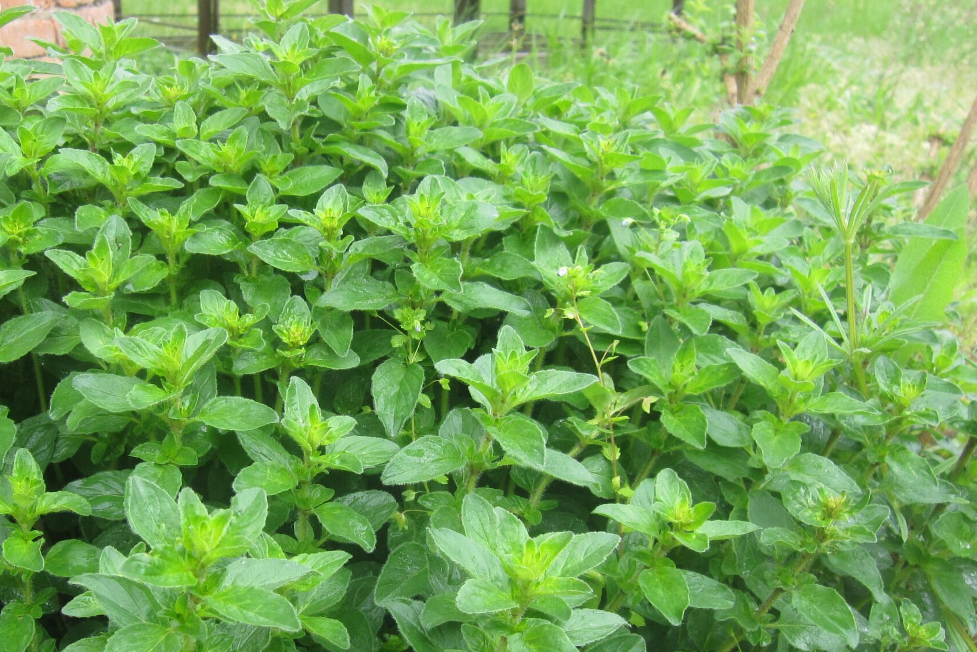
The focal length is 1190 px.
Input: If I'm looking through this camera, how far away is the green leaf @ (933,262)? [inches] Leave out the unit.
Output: 43.5
